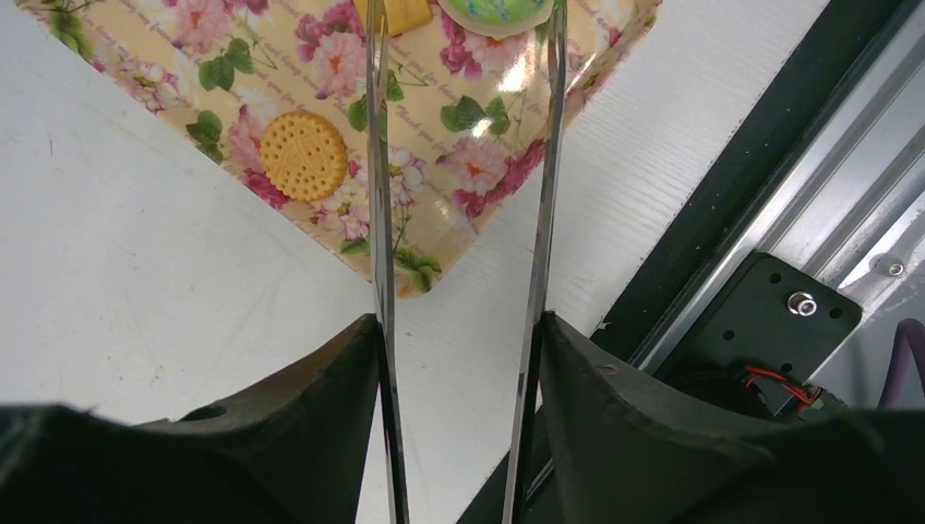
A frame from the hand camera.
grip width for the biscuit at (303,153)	4.7cm.
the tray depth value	25.7cm.
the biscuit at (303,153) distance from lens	25.6cm.
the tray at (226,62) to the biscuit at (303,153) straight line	6.7cm.
